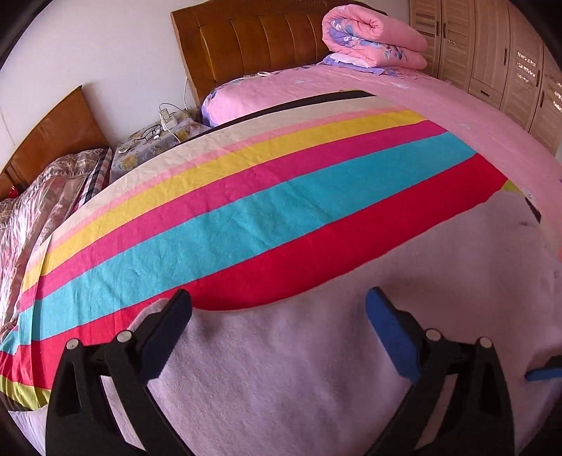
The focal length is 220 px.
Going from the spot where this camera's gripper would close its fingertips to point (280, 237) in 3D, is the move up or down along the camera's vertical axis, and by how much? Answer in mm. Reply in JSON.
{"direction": "up", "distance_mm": 30}

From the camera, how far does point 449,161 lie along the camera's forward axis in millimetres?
202

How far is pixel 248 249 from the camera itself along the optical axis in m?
0.156

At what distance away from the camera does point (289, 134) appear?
0.248m

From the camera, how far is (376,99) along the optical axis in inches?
12.74

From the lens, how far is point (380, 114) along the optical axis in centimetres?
27.5

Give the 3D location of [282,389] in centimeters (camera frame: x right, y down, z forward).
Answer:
(0.1, 8.1, 8.9)

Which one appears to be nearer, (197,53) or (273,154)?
(273,154)

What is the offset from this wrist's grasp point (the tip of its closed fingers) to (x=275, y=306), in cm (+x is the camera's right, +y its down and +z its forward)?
(-0.2, 0.7, -1.4)

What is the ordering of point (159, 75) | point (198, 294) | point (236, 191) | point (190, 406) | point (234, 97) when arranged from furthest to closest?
point (159, 75), point (234, 97), point (236, 191), point (198, 294), point (190, 406)

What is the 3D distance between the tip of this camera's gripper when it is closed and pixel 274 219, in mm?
58

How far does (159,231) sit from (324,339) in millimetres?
162

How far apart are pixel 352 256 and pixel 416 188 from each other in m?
0.105

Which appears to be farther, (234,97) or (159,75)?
(159,75)

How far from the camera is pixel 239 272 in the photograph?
0.145 metres

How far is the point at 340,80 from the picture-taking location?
784 millimetres

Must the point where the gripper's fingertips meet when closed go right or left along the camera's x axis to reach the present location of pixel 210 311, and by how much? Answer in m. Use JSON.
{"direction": "left", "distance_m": 0.043}

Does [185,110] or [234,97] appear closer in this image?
[234,97]

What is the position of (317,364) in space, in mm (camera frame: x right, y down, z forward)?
(19, 69, 95)

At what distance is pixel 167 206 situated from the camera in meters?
0.194

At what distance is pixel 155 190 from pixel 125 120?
3.997 ft

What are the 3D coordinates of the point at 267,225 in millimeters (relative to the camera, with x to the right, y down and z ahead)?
(-10, -4, 166)

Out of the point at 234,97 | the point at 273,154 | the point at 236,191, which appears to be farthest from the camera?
the point at 234,97

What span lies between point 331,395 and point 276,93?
0.860 metres

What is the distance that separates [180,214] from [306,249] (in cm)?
11.8

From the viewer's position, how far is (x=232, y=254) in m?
0.154

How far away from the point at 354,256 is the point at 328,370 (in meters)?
0.079
